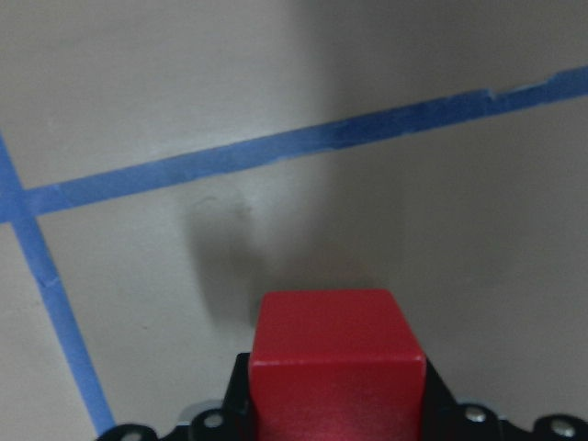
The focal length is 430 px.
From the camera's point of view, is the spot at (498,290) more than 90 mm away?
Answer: Yes
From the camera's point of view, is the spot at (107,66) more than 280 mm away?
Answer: No
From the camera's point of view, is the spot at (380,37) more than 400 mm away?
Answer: No
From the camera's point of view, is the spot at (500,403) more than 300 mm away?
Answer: No
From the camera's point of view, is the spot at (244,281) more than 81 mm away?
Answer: Yes
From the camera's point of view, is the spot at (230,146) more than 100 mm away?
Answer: Yes
